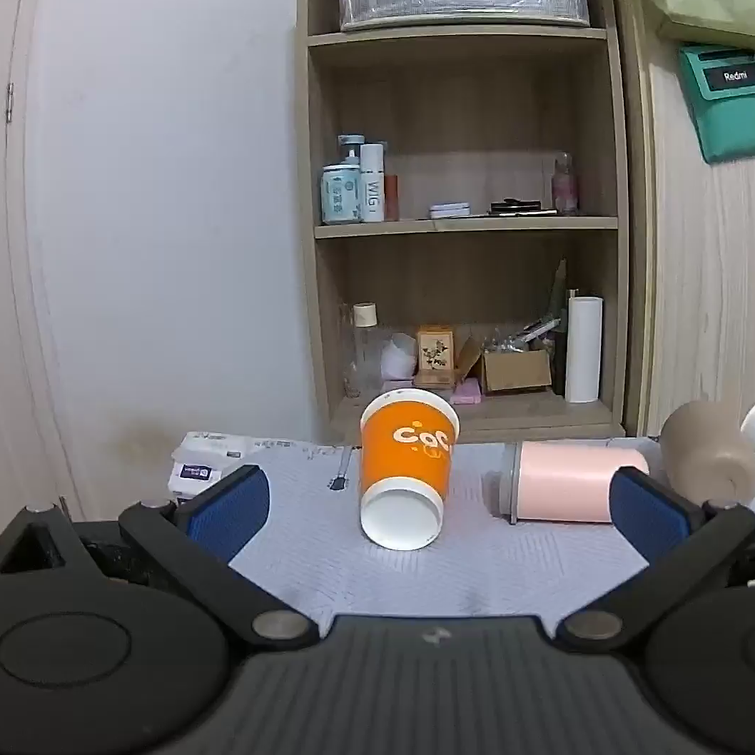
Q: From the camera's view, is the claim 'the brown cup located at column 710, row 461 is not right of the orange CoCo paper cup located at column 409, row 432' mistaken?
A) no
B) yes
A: B) yes
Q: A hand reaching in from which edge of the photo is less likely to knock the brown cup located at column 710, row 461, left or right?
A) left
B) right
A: A) left
